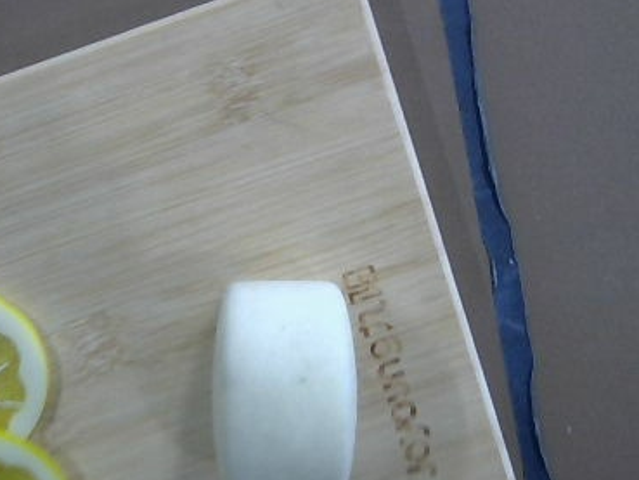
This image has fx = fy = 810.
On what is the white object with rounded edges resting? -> On the light wooden board.
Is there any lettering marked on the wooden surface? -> Yes, there is dark lettering marked on it.
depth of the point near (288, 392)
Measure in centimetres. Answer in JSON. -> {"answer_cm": 20.6}
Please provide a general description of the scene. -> A light wooden board with dark lettering burned into it lies on a brownish-grey surface. A smooth white object with rounded edges rests on the board, and two yellow citrus slices are partly visible at the left edge. An uneven dark blue strip runs down the right side of the view.
